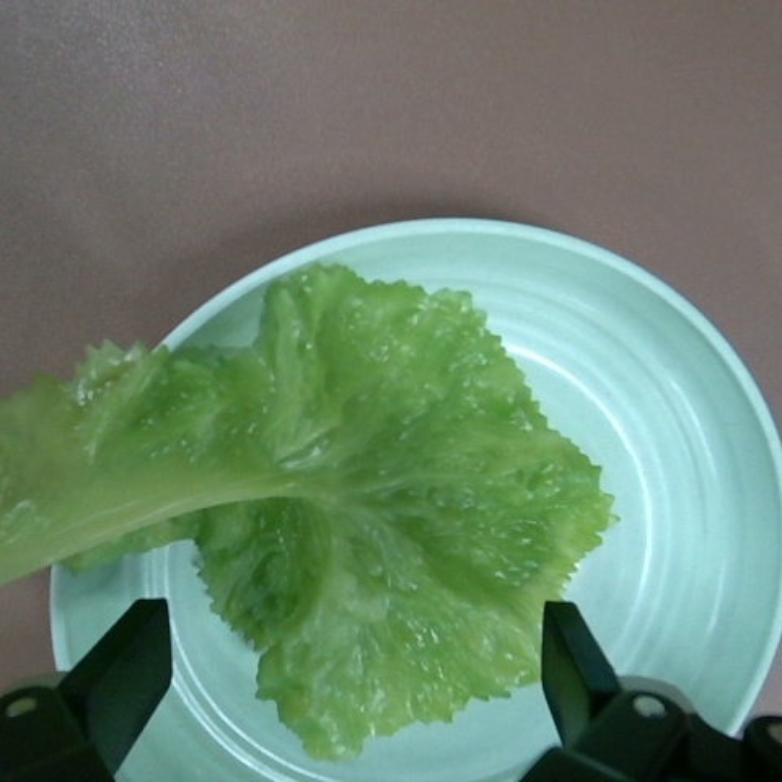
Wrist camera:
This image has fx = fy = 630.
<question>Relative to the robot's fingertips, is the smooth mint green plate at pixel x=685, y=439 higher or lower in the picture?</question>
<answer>higher</answer>
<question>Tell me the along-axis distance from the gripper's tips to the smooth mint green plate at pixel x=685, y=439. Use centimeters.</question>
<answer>2.0 cm</answer>
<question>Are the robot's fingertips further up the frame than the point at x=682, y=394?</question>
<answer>no</answer>
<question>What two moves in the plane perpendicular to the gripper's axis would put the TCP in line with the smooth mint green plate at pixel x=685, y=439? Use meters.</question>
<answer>0.093 m right and 0.049 m up</answer>
